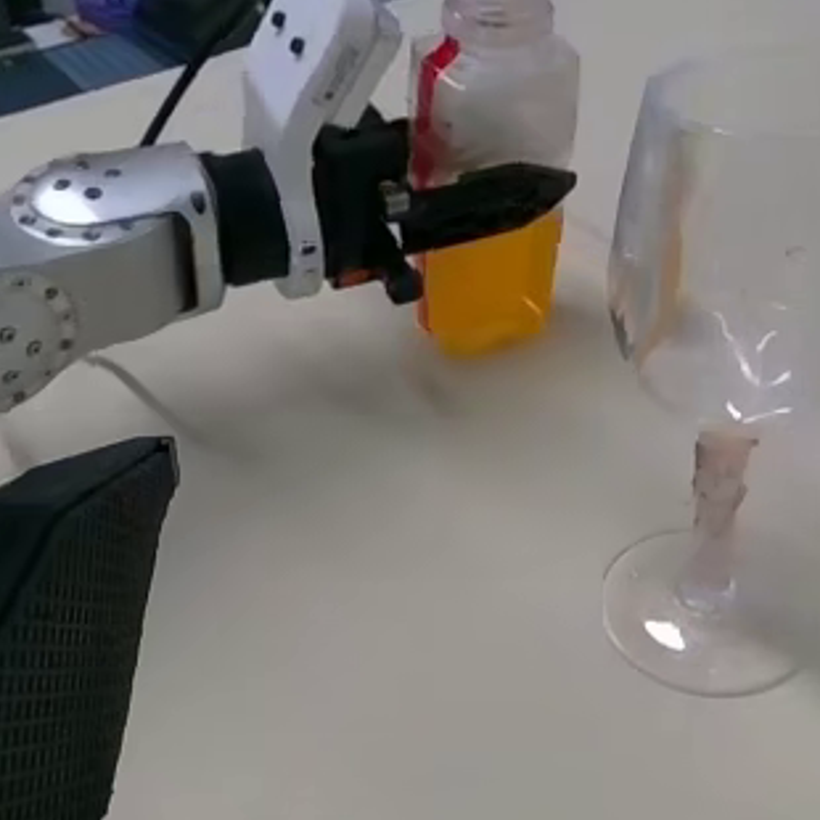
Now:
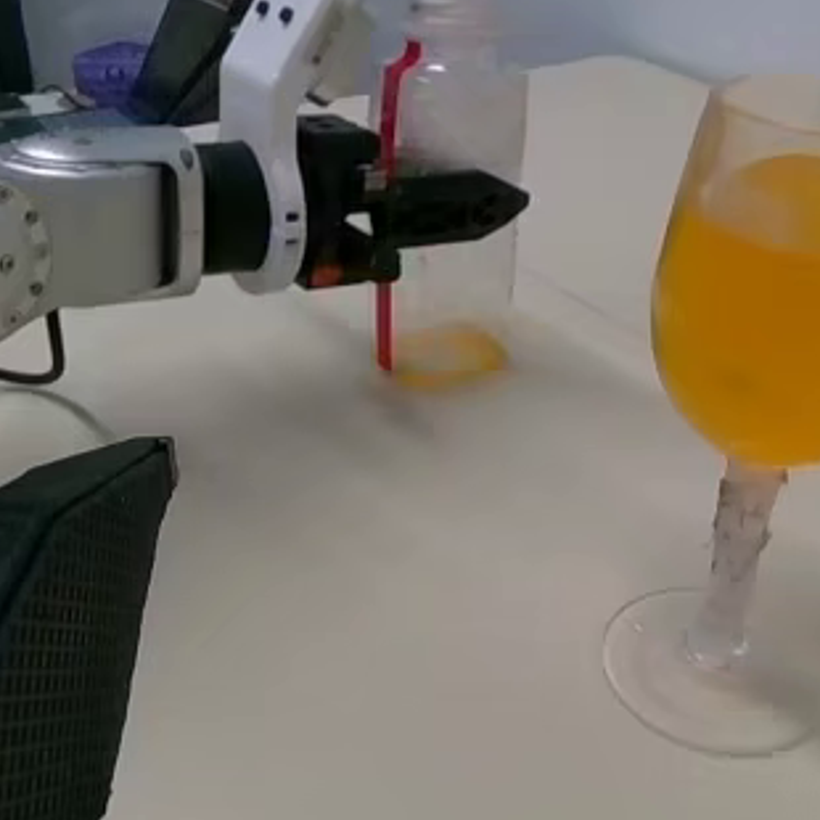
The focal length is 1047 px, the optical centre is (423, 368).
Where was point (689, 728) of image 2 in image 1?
[680, 672]
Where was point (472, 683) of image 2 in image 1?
[476, 639]
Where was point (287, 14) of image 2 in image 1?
moved
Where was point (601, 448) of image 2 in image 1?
[602, 385]
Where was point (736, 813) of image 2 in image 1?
[724, 752]
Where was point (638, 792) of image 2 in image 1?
[632, 737]
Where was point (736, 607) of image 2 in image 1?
[721, 557]
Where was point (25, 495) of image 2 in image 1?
on the gripper
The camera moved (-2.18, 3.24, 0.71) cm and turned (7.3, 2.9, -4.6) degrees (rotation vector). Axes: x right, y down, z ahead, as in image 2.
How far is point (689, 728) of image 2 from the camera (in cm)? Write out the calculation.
Same point in image 1: (680, 672)
Lens distortion: small
With the camera's turn undone = (680, 672) rotated by (-7.3, -2.9, 4.6) degrees = (604, 837)
Shift in y = 837 - 728 = 109 px
Pixels from centre = 837 - 368 = 469 px
Depth = (focal length * move down - pixels from centre * move ahead) / shift = (1047 * 3.24 - 469 * 0.71) / 109 = (3392.28 - 332.99) / 109 = 3059.29 / 109 = 28.1 cm
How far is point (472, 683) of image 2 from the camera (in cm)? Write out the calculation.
Same point in image 1: (476, 639)
Lens distortion: small
With the camera's turn undone = (476, 639) rotated by (-7.3, -2.9, 4.6) degrees = (396, 788)
Shift in y = 788 - 683 = 105 px
Pixels from centre = 788 - 368 = 420 px
Depth = (focal length * move down - pixels from centre * move ahead) / shift = (1047 * 3.24 - 420 * 0.71) / 105 = (3392.28 - 298.2) / 105 = 3094.08 / 105 = 29.5 cm
